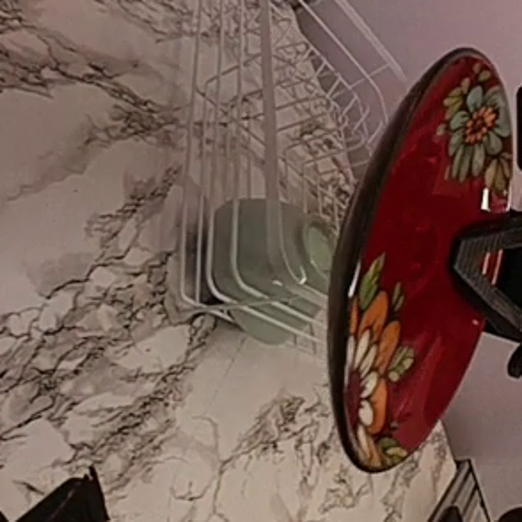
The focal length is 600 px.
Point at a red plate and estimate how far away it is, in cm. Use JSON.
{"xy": [405, 332], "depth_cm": 21.1}
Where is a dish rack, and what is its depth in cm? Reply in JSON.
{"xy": [292, 77], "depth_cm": 74.6}
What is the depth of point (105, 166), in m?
0.401
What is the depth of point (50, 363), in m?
0.302
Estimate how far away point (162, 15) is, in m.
0.532
